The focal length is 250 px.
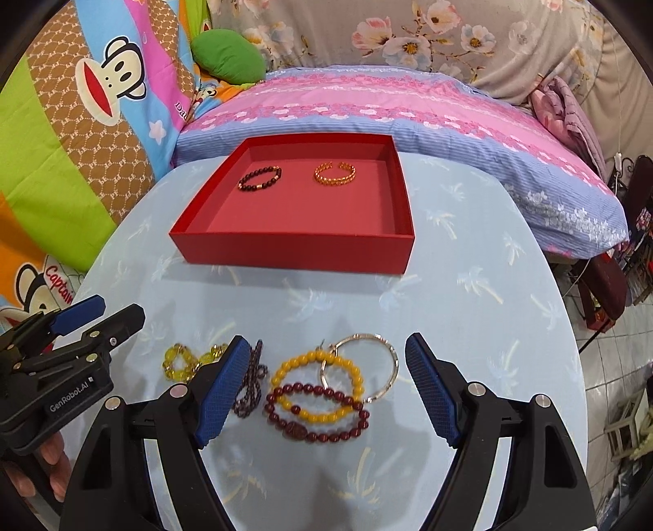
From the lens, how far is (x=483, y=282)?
0.740 ft

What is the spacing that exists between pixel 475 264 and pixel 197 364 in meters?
0.290

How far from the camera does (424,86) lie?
27.57 inches

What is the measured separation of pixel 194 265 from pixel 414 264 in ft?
0.785

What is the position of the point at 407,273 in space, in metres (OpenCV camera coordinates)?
(0.077, -0.002, 0.239)

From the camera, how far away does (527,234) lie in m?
0.269

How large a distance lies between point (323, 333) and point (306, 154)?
0.303 meters

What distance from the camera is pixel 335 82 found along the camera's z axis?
0.675m

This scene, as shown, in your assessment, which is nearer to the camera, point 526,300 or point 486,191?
point 526,300

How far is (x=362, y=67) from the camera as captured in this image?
840mm

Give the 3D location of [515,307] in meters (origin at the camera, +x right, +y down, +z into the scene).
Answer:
(0.191, 0.033, 0.205)

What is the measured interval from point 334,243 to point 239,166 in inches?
9.95

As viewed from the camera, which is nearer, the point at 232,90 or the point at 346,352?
the point at 346,352

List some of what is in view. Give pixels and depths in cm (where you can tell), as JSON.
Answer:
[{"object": "dark beaded bracelet", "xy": [259, 179]}, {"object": "chunky yellow bracelet", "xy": [180, 362]}, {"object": "yellow bead bracelet", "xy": [300, 362]}, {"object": "round table", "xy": [469, 306], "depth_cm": 21.1}, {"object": "silver hoop", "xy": [395, 362]}, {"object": "dark purple bracelet", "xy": [249, 388]}]

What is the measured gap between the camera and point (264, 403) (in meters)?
0.172

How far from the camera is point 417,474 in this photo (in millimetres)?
131

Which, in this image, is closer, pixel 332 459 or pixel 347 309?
pixel 332 459

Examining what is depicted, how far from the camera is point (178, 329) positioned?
213 millimetres
